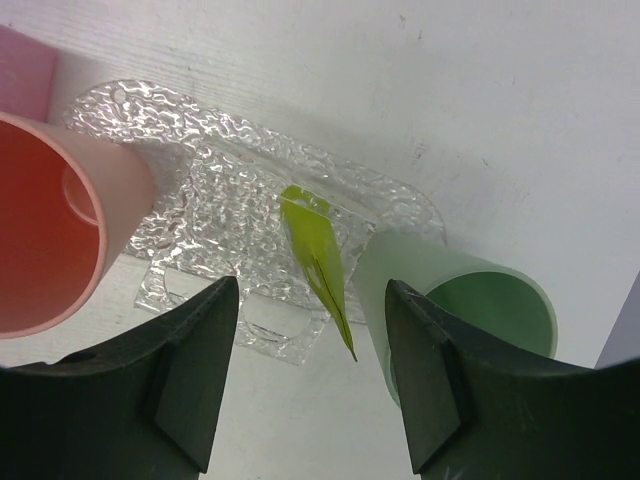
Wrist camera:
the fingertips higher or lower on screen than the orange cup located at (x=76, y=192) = lower
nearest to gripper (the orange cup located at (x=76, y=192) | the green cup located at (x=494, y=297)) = green cup
